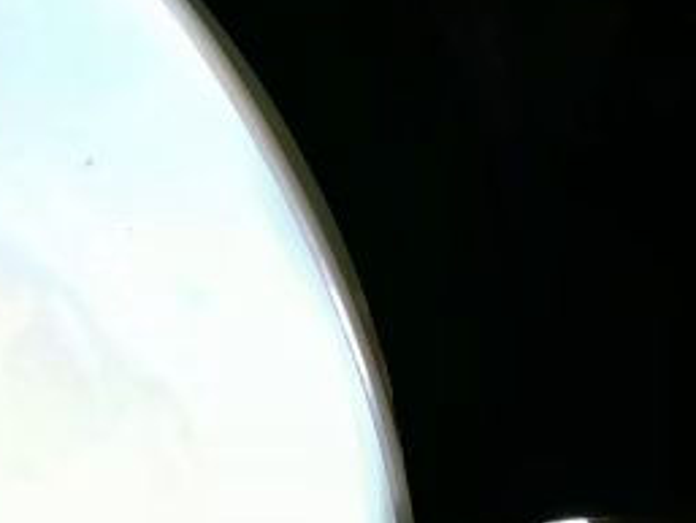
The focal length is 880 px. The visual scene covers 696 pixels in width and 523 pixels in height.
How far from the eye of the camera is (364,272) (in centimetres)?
9.6

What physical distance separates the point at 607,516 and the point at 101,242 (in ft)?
0.220

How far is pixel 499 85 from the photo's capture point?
90 mm

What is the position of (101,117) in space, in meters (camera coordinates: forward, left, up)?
(0.101, 0.028, 0.016)

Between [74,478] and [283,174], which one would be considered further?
[74,478]

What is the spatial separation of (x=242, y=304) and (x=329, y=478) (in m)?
0.023

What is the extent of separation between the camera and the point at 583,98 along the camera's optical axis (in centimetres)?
8.7

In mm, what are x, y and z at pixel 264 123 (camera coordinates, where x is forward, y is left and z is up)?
(93, 9, 14)

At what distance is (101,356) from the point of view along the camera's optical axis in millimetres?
110

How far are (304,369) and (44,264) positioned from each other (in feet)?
0.117

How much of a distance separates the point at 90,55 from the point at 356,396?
0.048m

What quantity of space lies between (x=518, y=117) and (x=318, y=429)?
0.042 meters

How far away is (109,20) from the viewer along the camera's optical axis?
0.319ft

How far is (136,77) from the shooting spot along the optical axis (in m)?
0.098

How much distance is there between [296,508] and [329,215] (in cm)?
3.7

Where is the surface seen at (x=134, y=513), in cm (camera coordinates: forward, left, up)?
(11.5, 2.8, -3.3)

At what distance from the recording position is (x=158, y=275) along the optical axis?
0.104 m

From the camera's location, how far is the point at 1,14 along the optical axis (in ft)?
0.336

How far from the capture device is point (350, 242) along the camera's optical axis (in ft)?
0.314
